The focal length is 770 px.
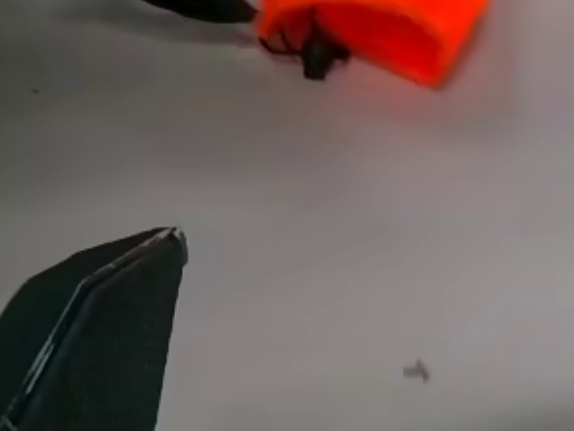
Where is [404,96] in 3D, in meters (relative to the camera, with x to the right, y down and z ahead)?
(0.051, -0.052, 0.325)

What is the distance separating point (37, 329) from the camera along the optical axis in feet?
0.24

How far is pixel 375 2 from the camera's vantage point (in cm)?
30.2

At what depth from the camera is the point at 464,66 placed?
0.34m

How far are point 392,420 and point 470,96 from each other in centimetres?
16.6

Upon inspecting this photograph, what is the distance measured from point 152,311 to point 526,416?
0.16m

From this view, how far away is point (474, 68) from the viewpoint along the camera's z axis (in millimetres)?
345

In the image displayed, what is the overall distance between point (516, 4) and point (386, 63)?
0.346 ft

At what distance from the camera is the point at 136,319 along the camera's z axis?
0.09 metres

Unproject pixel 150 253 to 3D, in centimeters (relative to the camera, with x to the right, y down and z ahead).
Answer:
(-1.6, 0.4, 9.3)

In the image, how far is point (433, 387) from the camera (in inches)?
8.95

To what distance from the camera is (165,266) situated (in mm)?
96

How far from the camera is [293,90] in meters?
0.32

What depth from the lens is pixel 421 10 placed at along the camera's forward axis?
1.016 ft

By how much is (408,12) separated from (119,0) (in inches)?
5.05

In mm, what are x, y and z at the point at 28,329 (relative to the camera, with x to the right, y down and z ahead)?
(-23, 10, 73)
